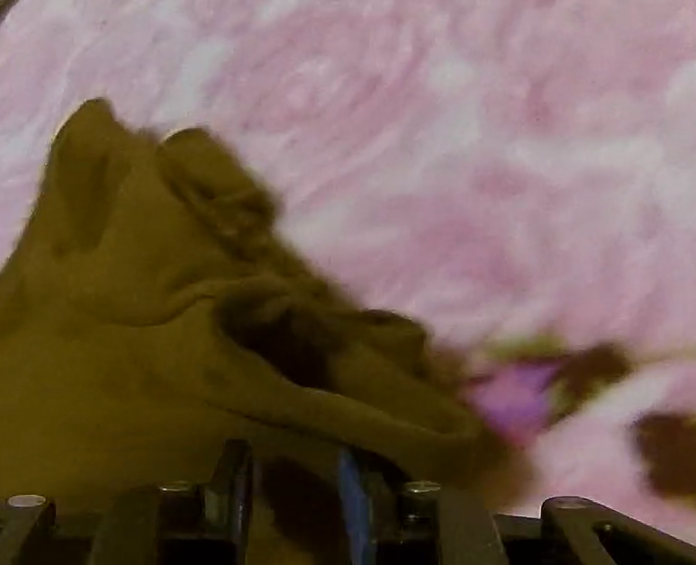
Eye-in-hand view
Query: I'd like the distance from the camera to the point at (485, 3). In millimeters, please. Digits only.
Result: 244
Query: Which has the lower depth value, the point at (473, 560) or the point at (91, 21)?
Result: point at (473, 560)
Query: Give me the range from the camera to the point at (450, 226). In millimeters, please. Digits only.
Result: 210
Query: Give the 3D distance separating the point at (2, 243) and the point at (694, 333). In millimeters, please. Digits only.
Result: 379
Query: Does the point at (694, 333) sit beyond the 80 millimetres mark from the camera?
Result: Yes.
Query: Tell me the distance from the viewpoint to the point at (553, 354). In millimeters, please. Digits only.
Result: 175
